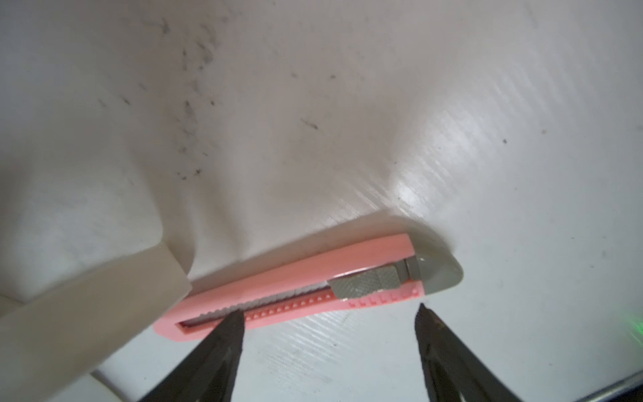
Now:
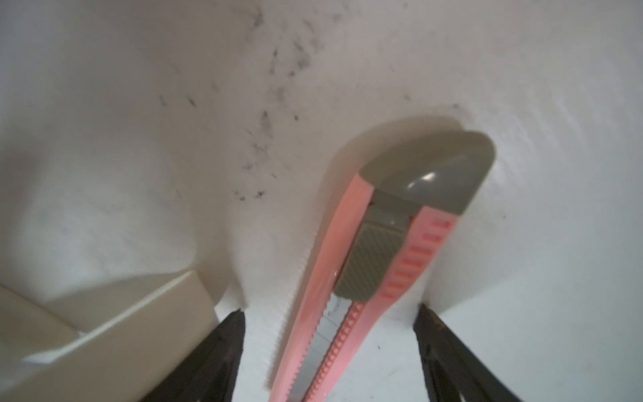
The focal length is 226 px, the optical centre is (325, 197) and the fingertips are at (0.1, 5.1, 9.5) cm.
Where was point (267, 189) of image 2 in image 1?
[202, 166]
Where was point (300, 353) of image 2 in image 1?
[256, 297]
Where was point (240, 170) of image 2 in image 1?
[177, 153]
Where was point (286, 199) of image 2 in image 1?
[220, 173]
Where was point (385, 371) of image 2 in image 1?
[338, 316]
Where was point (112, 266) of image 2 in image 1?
[85, 257]
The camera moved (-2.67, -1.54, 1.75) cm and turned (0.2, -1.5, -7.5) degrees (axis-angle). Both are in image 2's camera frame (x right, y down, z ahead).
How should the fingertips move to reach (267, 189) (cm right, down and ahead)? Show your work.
Same point in image 1: (202, 166)
Lens distortion: small
With the camera's turn undone = (202, 166) rotated by (-0.2, 1.5, 7.5) degrees = (215, 152)
Shift in x = 215 − 267 = -52 px
Pixels from centre = 215 − 325 = -110 px
Depth = (focal length × move right − pixels from centre × move ahead) / shift = (226 × (-2.67) − (-110) × 1.75) / (-52) = (-603.42 − (-192.5)) / (-52) = -410.92 / (-52) = 7.9 cm
Right of the camera = (x − centre x) × depth / focal length = (267 − 325) × 7.9 / 226 = -2.0 cm
Down from the camera = (y − centre y) × depth / focal length = (189 − 197) × 7.9 / 226 = -0.3 cm
Offset = (right, down, depth) − fingertips = (-2.0, -0.3, 7.9) − (0.1, 5.1, 9.5) = (-2.1, -5.4, -1.6) cm
Is that point where the fingertips would close? no
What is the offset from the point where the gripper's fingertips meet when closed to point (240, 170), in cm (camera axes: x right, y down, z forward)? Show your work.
Same point in image 1: (177, 153)
Lens distortion: small
With the camera's turn undone = (177, 153) rotated by (-0.2, 1.5, 7.5) degrees = (192, 136)
Shift in x = 192 − 240 = -48 px
Pixels from centre = 192 − 325 = -133 px
Depth = (focal length × move right − pixels from centre × move ahead) / shift = (226 × (-2.67) − (-133) × 1.75) / (-48) = (-603.42 − (-232.75)) / (-48) = -370.67 / (-48) = 7.7 cm
Right of the camera = (x − centre x) × depth / focal length = (240 − 325) × 7.7 / 226 = -2.9 cm
Down from the camera = (y − centre y) × depth / focal length = (170 − 197) × 7.7 / 226 = -0.9 cm
Offset = (right, down, depth) − fingertips = (-2.9, -0.9, 7.7) − (0.1, 5.1, 9.5) = (-3.0, -6.0, -1.8) cm
Is that point where the fingertips would close? no
